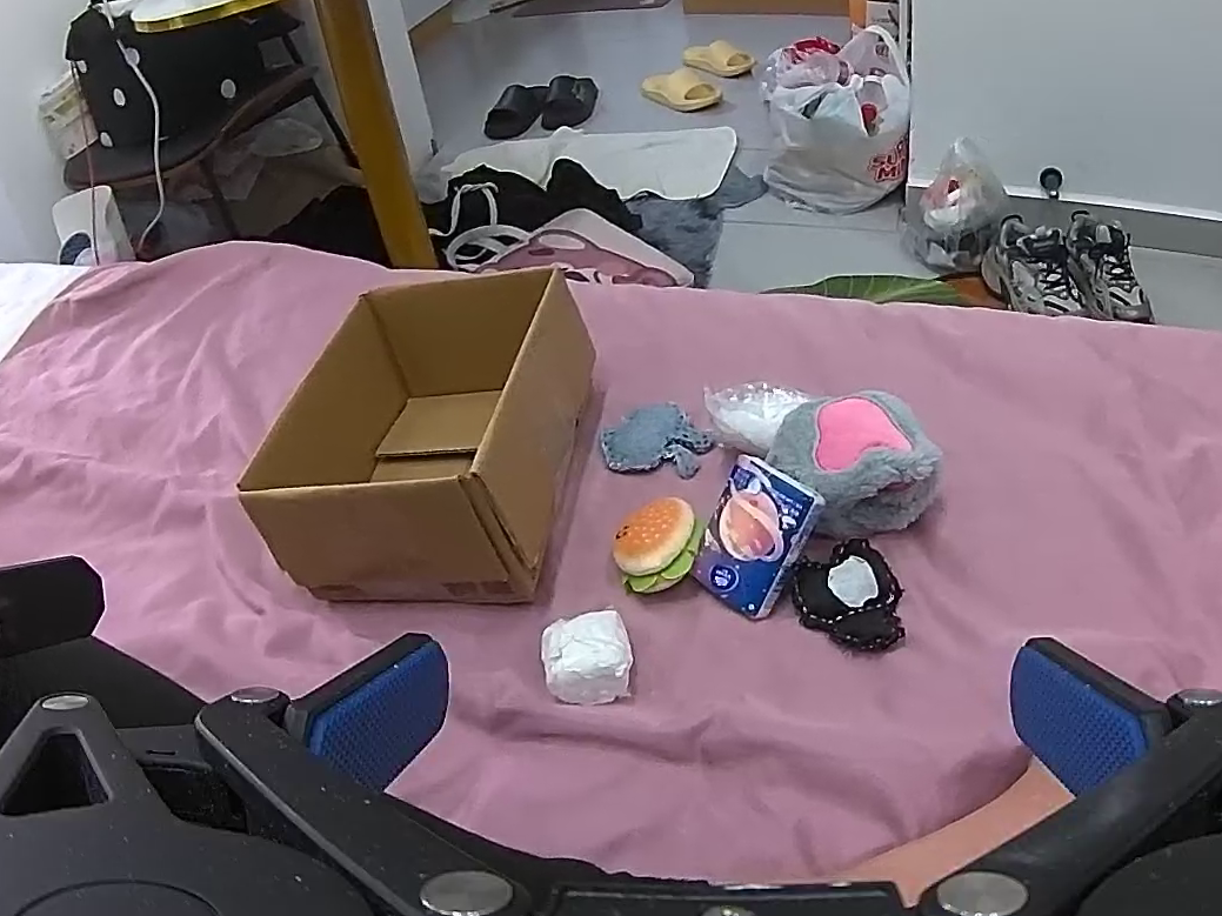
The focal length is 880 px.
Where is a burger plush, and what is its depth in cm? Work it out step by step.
Position in the image: (658, 543)
Edges: (617, 566), (703, 524)
Span in pixels = √((703 − 617)² + (566 − 524)²) = 96 px
Actual span ≈ 5.0 cm
Depth = focal length × actual span / span in pixels = 880 × 5.0 / 96 = 45.8 cm
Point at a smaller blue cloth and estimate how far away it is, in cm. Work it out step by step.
Position in the image: (652, 436)
Edges: (601, 434), (715, 444)
Span in pixels = √((715 − 601)² + (444 − 434)²) = 114 px
Actual span ≈ 7.2 cm
Depth = focal length × actual span / span in pixels = 880 × 7.2 / 114 = 55.6 cm
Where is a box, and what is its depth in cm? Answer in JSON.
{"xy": [449, 506], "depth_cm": 40.1}
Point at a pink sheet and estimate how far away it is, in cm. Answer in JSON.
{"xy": [1187, 506], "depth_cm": 45.4}
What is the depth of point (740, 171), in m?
1.713
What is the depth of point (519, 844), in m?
0.360
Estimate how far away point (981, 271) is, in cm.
138.1
